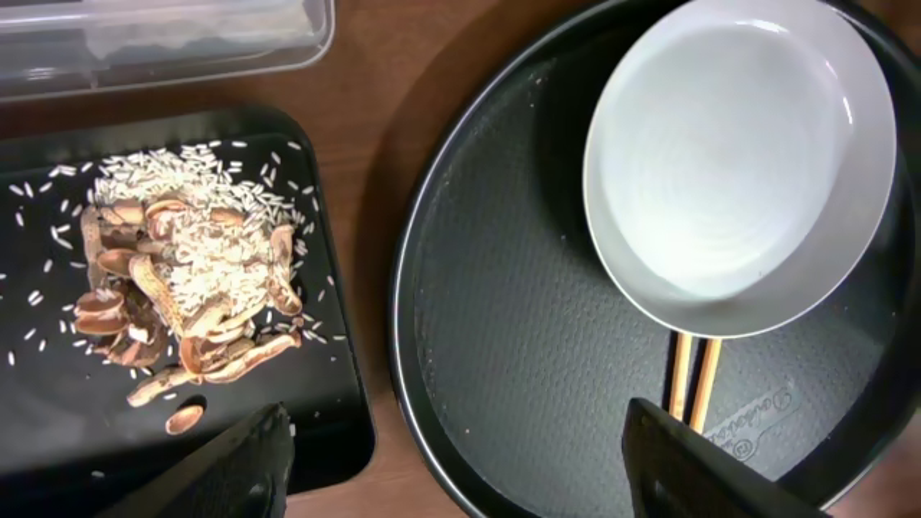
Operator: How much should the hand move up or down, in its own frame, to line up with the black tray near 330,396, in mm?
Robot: down: 115 millimeters
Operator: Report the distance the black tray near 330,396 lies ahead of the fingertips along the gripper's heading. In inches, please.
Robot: ~5.3 inches
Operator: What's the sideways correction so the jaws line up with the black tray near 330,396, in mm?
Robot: left: 75 millimeters
